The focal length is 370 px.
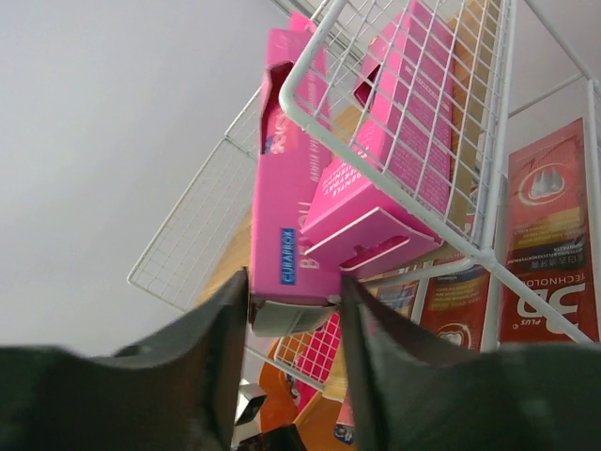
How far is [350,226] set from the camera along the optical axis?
11.4 centimetres

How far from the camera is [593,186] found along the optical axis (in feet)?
0.662

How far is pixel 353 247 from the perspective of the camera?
0.123m

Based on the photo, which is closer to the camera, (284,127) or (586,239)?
(284,127)

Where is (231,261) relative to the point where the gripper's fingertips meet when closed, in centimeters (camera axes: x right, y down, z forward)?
(-5.9, 1.1, 18.3)

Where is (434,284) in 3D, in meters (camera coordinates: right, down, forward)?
(0.107, 0.046, 0.289)

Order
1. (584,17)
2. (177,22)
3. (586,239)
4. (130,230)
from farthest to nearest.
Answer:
(130,230), (177,22), (584,17), (586,239)

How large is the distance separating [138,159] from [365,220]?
63.7 cm

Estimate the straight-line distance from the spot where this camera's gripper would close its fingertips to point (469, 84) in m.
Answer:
0.108

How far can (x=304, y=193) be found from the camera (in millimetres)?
146

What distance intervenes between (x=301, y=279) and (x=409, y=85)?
0.078 meters

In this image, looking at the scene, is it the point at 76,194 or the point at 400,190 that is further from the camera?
the point at 76,194

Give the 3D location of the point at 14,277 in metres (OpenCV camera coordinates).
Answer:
(-0.512, 0.092, 0.654)

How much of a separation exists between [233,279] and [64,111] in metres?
0.645

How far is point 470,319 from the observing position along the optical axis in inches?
9.55

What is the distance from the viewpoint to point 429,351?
2.71 inches

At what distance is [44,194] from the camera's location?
63.3 centimetres

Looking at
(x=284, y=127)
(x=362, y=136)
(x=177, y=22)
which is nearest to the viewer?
(x=362, y=136)

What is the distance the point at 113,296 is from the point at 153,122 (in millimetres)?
338

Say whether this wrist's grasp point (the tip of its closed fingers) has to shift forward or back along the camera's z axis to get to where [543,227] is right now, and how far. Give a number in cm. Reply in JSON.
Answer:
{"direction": "forward", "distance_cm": 8.4}

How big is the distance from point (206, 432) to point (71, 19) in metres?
0.727

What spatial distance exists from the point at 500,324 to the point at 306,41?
19.9 centimetres

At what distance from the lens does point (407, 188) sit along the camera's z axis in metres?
0.109

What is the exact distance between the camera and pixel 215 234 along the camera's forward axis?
0.714 meters

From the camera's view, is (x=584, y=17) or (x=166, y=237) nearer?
(x=584, y=17)

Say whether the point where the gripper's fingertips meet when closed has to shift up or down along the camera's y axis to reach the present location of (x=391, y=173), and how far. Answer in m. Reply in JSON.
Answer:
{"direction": "up", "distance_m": 0.036}

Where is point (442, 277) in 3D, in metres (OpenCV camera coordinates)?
(0.112, 0.040, 0.284)
